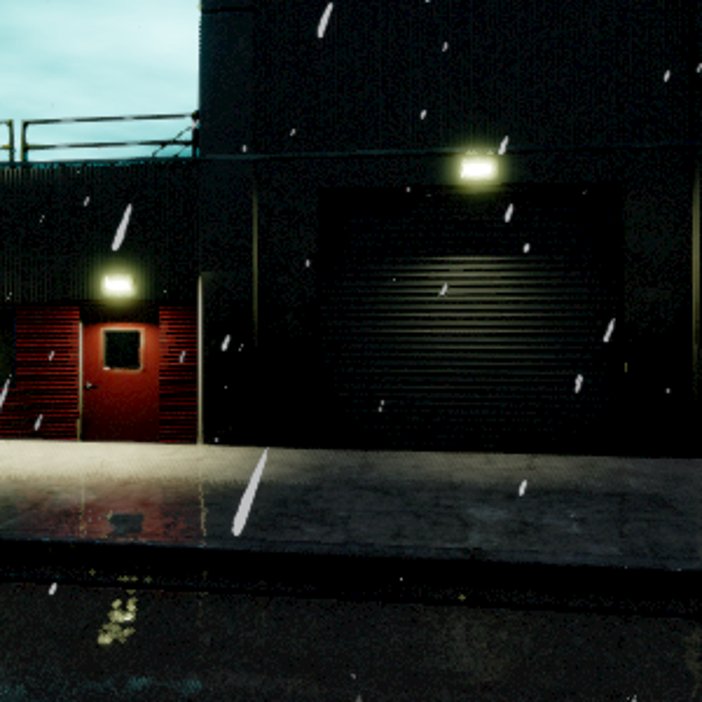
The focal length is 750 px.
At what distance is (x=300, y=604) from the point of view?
6783 mm

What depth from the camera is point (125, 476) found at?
10.4 metres

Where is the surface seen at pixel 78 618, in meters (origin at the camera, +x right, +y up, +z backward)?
(-2.33, -2.25, -6.36)

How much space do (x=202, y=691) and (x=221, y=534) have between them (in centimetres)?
267

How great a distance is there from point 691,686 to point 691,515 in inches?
145

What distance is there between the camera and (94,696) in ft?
16.9

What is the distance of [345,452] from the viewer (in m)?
12.3

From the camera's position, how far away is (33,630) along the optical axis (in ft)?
20.0

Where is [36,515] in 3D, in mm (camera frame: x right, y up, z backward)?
(-3598, -1856, -8406)

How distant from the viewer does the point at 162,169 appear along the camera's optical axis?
12.7 metres

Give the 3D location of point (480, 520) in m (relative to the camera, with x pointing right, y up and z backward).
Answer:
(1.39, -1.85, -8.56)

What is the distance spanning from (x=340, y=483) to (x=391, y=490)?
29.6 inches

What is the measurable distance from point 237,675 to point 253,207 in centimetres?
848

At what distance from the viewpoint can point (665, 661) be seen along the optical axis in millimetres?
5925

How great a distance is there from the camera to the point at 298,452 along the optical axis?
12.2m

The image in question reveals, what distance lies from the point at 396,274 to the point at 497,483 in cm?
417

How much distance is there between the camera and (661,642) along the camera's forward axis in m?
6.24

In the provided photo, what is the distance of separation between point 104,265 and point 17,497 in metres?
4.99
